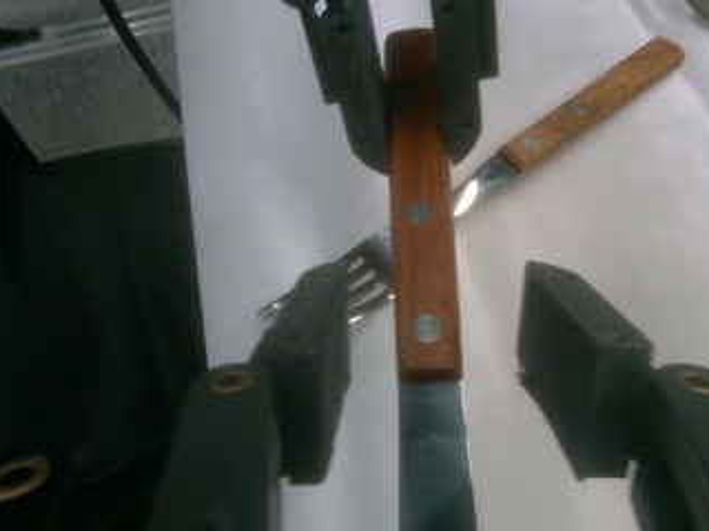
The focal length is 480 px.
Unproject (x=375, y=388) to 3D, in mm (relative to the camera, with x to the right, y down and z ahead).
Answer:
(7, 40, 157)

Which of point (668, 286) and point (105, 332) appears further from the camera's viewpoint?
point (105, 332)

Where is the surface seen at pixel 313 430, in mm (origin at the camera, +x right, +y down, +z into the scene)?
(-6, 25, 74)

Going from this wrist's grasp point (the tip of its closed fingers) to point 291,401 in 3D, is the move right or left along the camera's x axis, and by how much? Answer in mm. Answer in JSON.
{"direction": "left", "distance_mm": 27}

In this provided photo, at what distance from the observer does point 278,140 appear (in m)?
0.202

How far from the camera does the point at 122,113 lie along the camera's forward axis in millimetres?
1079

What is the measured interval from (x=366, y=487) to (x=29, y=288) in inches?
6.61

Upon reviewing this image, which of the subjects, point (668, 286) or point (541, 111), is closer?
point (668, 286)

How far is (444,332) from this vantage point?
0.095 metres

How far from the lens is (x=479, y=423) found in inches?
5.89

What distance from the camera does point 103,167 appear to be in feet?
1.094

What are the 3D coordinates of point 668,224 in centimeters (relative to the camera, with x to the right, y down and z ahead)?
(11.7, -1.5, 17.1)

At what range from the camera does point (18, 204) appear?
0.248 metres

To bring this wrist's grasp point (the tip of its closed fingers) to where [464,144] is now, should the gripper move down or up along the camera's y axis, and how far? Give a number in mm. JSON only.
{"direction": "up", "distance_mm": 37}

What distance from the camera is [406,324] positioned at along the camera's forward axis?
97mm

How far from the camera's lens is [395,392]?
156mm

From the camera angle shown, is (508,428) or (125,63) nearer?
(508,428)

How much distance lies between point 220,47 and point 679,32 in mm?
210

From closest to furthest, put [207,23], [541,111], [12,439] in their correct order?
[12,439], [541,111], [207,23]

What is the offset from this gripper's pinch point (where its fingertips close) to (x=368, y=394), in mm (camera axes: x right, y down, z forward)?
(-13, 36, 45)

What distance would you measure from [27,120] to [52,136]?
79mm

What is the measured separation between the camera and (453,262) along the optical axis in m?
0.103

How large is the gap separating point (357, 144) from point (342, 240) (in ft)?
0.208

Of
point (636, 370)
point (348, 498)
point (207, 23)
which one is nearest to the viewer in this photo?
point (636, 370)

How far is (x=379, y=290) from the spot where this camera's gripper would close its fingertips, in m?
0.058

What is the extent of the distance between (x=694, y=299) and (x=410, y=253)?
0.394 feet

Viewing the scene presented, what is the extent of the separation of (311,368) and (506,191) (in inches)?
5.32
